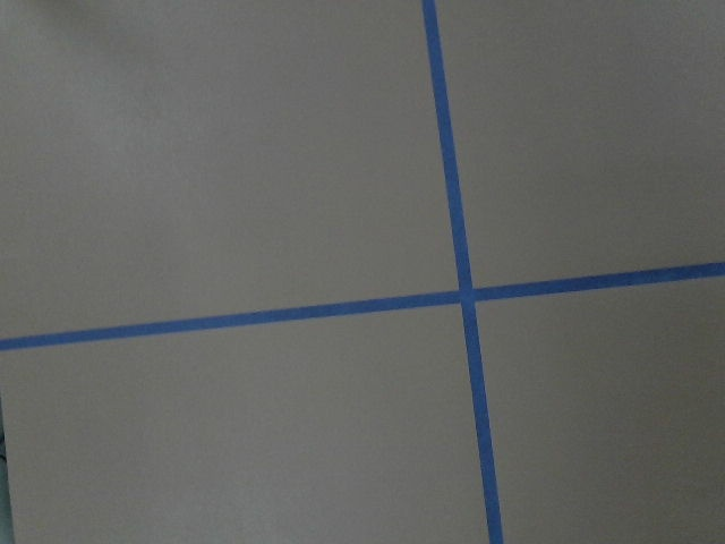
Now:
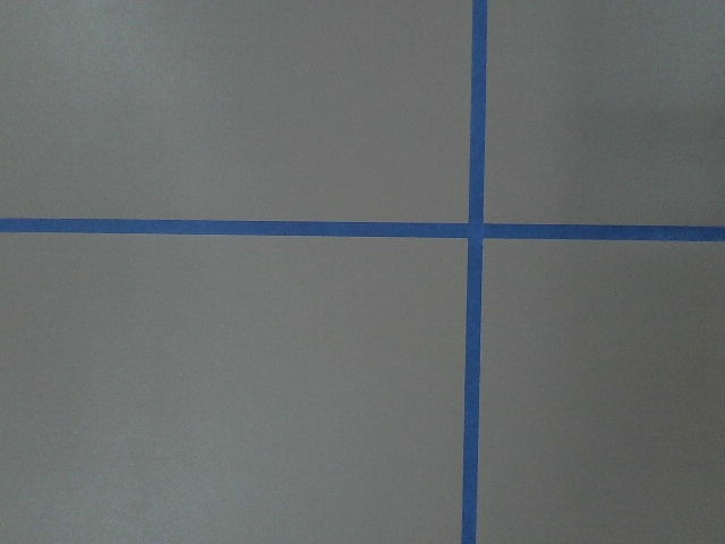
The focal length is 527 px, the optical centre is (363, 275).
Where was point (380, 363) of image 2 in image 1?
[396, 427]
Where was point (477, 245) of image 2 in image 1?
[470, 309]
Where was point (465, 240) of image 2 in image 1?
[458, 306]
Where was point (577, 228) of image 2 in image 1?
[560, 282]
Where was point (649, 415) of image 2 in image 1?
[658, 451]
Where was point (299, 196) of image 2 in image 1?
[306, 285]
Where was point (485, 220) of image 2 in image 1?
[474, 285]
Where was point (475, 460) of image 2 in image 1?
[496, 510]
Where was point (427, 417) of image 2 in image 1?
[446, 473]
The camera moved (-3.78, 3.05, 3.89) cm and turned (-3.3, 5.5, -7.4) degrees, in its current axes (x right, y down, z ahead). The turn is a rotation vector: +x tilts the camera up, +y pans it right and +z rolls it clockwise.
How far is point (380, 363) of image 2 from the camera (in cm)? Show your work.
Same point in image 1: (396, 427)
Lens distortion: small
Corrected for the turn = (396, 427) rotated by (3.3, -5.5, 7.4) degrees = (328, 394)
Shift in x = 328 - 380 = -52 px
Pixels from centre = 328 - 363 = -35 px
Depth = (focal length * move right - pixels from centre * move ahead) / shift = (527 * (-3.78) - (-35) * 3.89) / (-52) = (-1992.06 - (-136.15)) / (-52) = -1855.91 / (-52) = 35.7 cm
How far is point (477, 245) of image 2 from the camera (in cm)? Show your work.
Same point in image 1: (470, 309)
Lens distortion: small
Corrected for the turn = (470, 309) rotated by (3.3, -5.5, 7.4) degrees = (415, 288)
Shift in x = 415 - 477 = -62 px
Pixels from centre = 415 - 363 = 52 px
Depth = (focal length * move right - pixels from centre * move ahead) / shift = (527 * (-3.78) - 52 * 3.89) / (-62) = (-1992.06 - 202.28) / (-62) = -2194.34 / (-62) = 35.4 cm
